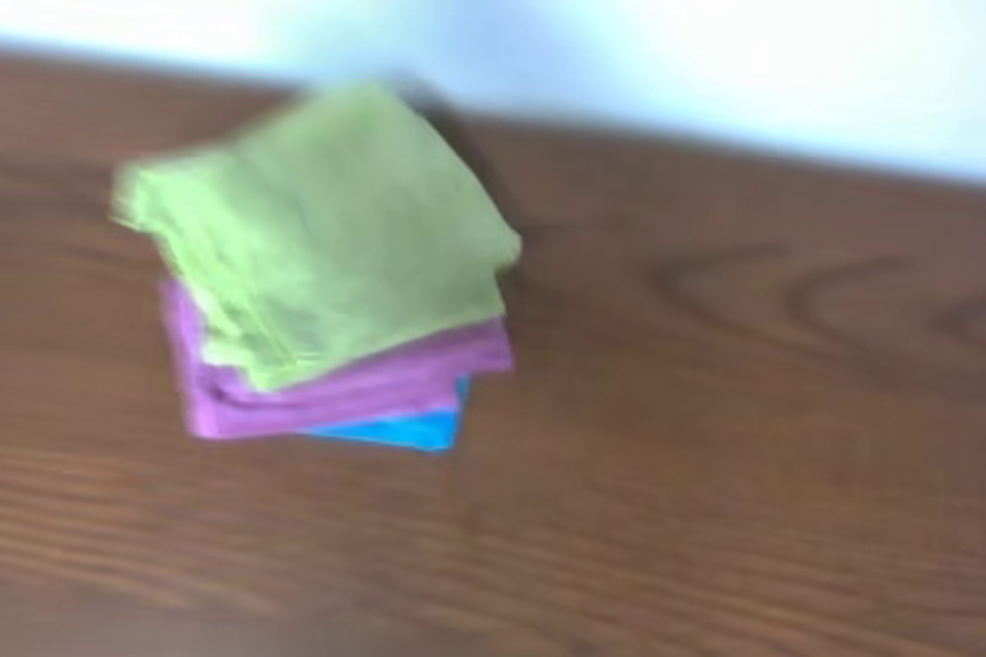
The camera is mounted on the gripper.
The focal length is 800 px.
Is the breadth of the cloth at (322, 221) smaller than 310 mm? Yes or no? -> yes
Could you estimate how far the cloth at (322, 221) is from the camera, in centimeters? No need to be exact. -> 39
